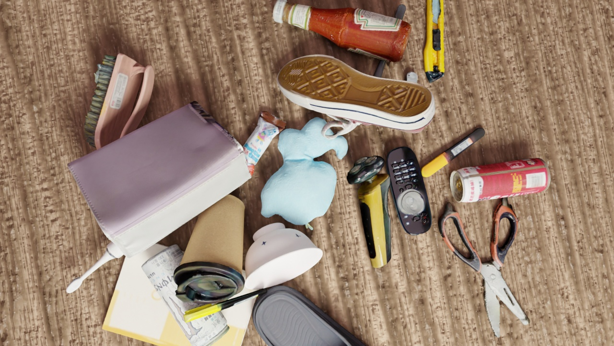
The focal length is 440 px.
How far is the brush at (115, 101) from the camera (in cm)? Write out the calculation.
Edges: (121, 53), (102, 146)
Physical size across the line of sight ≈ 13.9 cm
Size in the image = sqrt((121 - 102)^2 + (146 - 53)^2) = 95 px
Distance = focal length * physical size / size in the image = 440 * 13.9 / 95 = 64.4 cm
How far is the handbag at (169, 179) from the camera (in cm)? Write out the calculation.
Edges: (96, 222), (241, 145)
Physical size across the line of sight ≈ 22.4 cm
Size in the image = sqrt((241 - 96)^2 + (222 - 145)^2) = 164 px
Distance = focal length * physical size / size in the image = 440 * 22.4 / 164 = 60.1 cm
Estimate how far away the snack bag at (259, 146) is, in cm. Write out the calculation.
Edges: (284, 121), (249, 173)
Physical size across the line of sight ≈ 9.4 cm
Size in the image = sqrt((284 - 249)^2 + (173 - 121)^2) = 63 px
Distance = focal length * physical size / size in the image = 440 * 9.4 / 63 = 65.7 cm
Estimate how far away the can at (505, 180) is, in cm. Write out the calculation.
Edges: (449, 187), (550, 173)
Physical size across the line of sight ≈ 15.4 cm
Size in the image = sqrt((550 - 449)^2 + (187 - 173)^2) = 102 px
Distance = focal length * physical size / size in the image = 440 * 15.4 / 102 = 66.4 cm
